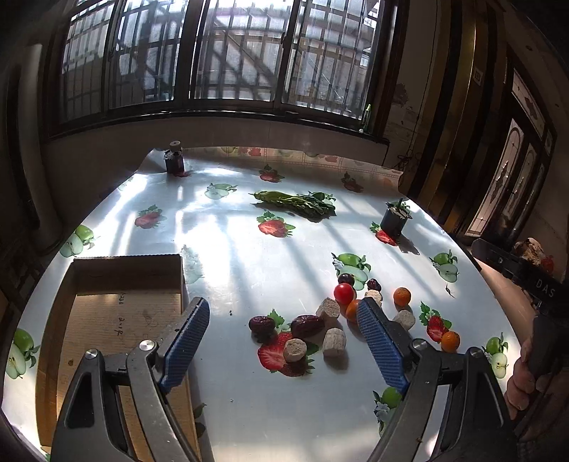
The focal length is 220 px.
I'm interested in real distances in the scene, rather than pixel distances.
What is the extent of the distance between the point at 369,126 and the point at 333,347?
1406 millimetres

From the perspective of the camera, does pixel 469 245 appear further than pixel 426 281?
Yes

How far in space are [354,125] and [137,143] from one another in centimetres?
140.7

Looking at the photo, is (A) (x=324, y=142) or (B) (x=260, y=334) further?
(A) (x=324, y=142)

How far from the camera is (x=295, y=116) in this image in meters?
1.141

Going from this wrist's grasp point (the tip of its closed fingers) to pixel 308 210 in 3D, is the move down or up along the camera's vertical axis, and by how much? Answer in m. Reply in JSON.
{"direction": "up", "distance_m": 0.099}

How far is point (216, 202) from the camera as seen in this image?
47.5 centimetres

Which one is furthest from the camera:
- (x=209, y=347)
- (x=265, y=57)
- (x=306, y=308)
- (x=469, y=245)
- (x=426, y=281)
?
(x=469, y=245)

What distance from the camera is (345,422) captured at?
0.550 feet

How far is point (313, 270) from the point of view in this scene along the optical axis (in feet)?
1.145

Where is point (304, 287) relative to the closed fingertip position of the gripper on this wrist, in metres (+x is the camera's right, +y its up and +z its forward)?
(0.031, -0.037, 0.189)

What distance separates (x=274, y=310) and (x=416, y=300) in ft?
0.818

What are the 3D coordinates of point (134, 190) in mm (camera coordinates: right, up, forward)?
(-387, 127, 463)

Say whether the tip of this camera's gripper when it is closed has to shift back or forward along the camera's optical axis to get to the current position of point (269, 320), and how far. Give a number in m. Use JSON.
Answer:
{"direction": "forward", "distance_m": 0.117}

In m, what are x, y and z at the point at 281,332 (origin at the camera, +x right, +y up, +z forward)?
(-0.002, -0.115, 0.255)

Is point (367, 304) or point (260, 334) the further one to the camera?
point (260, 334)

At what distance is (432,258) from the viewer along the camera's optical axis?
430 millimetres

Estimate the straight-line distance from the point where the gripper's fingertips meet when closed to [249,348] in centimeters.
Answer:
14.3

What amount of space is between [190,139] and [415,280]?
1.279 meters

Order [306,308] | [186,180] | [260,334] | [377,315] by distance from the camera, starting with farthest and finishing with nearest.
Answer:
[186,180], [306,308], [260,334], [377,315]

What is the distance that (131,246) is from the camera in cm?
32.1

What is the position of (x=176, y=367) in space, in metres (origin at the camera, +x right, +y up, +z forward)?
(-0.042, -0.050, 0.067)

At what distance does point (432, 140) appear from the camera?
3.556 ft

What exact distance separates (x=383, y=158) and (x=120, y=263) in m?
1.532

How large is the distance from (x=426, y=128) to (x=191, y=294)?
5.306 ft

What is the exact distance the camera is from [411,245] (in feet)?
1.516

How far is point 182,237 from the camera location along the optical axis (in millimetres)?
363
